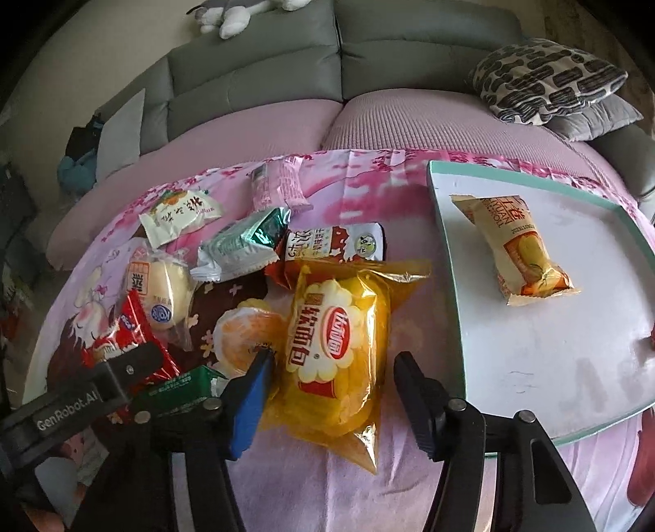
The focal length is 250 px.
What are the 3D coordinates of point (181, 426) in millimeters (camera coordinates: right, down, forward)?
(-49, 45, 62)

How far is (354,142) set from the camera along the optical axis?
0.349 m

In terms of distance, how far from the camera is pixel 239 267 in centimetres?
15.5

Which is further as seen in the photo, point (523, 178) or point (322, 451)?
point (523, 178)

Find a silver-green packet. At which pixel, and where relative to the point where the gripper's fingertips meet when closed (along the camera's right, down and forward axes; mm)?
[241, 245], offset (-57, -63, 17)

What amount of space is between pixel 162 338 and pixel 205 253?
7.4cm

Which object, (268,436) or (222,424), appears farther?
(268,436)

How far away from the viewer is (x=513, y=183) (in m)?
0.190

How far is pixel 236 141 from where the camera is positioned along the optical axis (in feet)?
1.492

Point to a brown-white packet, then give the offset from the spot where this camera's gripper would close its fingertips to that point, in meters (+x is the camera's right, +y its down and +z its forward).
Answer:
[339, 245], offset (0.004, -0.064, 0.030)

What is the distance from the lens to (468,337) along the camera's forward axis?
128 mm

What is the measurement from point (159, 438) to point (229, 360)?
72 millimetres

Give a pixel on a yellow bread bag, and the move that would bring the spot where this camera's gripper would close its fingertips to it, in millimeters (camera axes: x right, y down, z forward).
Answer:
(336, 340), offset (0, -17, -35)

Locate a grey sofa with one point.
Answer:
(286,73)

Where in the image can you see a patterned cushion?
(544,82)

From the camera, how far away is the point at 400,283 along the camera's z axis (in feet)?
0.376

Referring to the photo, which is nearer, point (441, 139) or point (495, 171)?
point (495, 171)

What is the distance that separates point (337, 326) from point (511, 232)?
0.122m

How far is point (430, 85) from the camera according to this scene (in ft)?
1.884

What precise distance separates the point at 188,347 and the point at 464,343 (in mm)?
179

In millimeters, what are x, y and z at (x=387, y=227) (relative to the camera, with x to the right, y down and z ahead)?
(45, -49, 195)

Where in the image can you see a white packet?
(180,212)

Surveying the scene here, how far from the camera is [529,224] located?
0.394 feet
